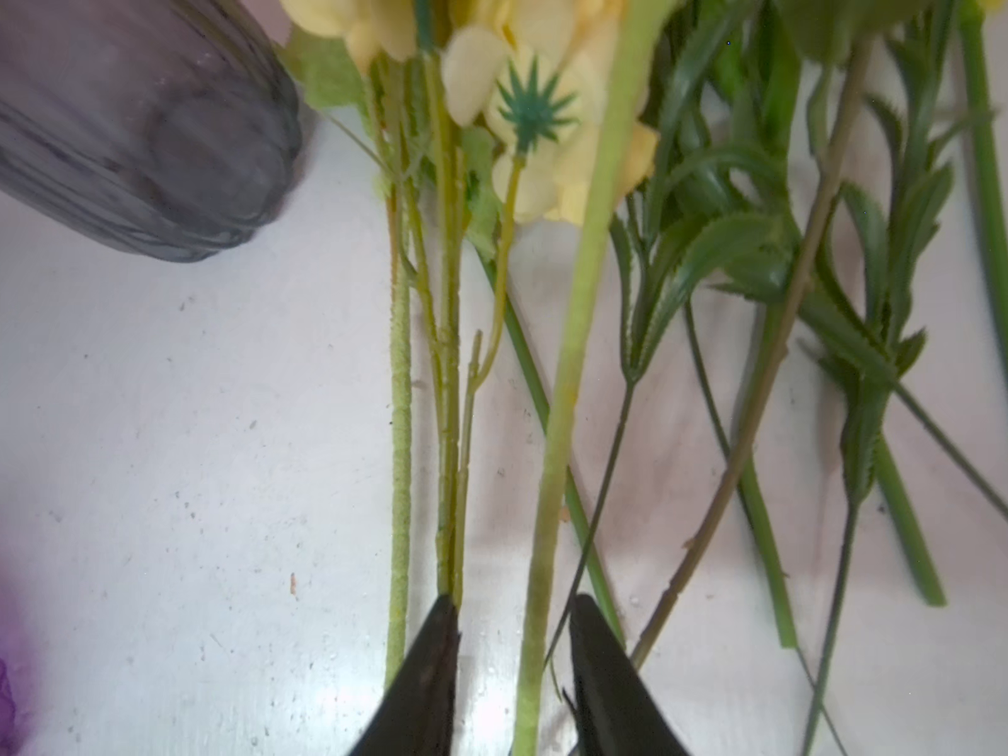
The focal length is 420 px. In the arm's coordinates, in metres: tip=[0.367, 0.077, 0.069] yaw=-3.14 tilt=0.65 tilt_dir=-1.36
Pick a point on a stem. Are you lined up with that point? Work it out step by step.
Stem: pixel (983, 166)
Going straight down, the gripper lands at: (532, 574)
Error right in the picture ~ 0.144 m
Error up in the picture ~ 0.120 m
Picture right, in the arm's axes = (cos(yaw), sin(yaw)) = (cos(-3.14), sin(-3.14)) = (-1.000, -0.002)
Picture up, in the arm's axes = (-sin(yaw), cos(yaw)) = (0.002, -1.000)
Move = error right * picture right + error up * picture up = 0.144 * (-1.000, -0.002) + 0.120 * (0.002, -1.000) = (-0.144, -0.120) m
New position = tip + move = (0.367, 0.077) + (-0.144, -0.120) = (0.223, -0.043) m
Length of the move = sqrt((-0.144)**2 + (-0.120)**2) = 0.187 m
Lined up (within 0.02 m)? 0.187 >= 0.02, so no
